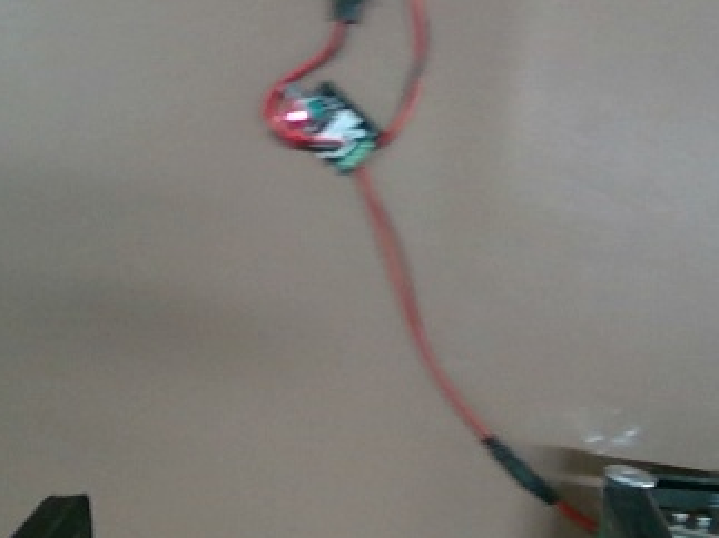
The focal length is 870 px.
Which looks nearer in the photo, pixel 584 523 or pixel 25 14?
pixel 25 14

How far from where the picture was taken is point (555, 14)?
1.696ft

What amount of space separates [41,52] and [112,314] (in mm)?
165

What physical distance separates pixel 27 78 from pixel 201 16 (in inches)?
4.36

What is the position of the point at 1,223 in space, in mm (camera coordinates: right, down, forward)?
(-216, -29, 533)

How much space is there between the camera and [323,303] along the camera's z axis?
542mm

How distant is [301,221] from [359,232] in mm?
36

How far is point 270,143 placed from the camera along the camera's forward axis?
0.527m

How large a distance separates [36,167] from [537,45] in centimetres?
31.5

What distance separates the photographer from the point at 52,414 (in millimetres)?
550

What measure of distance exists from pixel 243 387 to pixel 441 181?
6.99 inches

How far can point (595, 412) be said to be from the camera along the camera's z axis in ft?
1.814

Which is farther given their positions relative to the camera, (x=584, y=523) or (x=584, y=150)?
(x=584, y=523)

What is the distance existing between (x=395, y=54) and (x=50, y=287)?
0.254 metres

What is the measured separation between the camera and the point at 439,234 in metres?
0.536

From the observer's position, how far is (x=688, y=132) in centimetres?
52.8

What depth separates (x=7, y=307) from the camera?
1.774 ft

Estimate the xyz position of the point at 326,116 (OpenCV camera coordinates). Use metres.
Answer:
(-0.020, -0.092, 0.516)

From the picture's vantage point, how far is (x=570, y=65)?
0.521 metres

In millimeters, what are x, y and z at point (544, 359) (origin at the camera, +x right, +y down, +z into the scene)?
(117, 56, 548)
